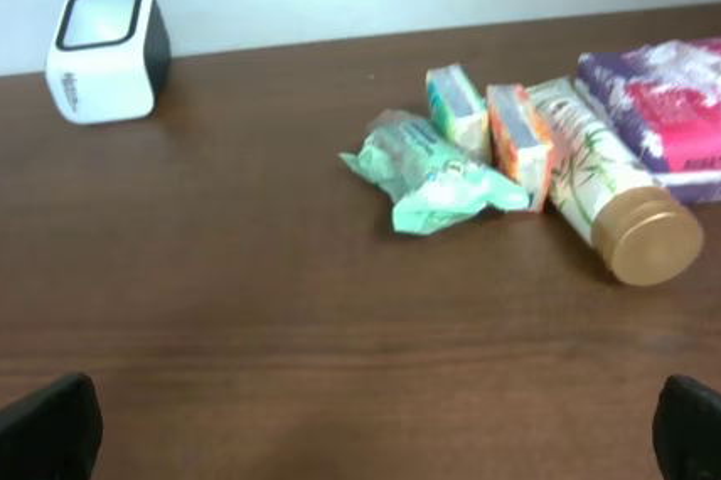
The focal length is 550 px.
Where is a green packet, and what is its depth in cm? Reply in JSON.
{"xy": [438, 184], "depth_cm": 31.3}
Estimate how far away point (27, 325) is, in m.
0.321
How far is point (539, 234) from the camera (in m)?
0.335
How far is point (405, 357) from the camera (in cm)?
27.8
